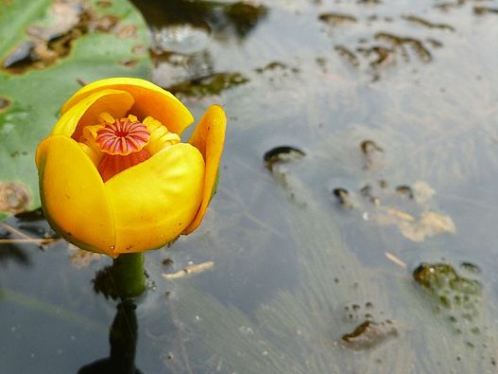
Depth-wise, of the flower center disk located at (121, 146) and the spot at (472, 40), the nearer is the flower center disk located at (121, 146).
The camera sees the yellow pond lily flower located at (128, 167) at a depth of 0.27 m.
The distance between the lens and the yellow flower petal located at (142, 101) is 0.28 m.
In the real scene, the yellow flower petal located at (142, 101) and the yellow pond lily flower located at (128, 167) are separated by 0.02 m, point to point.
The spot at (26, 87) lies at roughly 0.34 m from the camera.
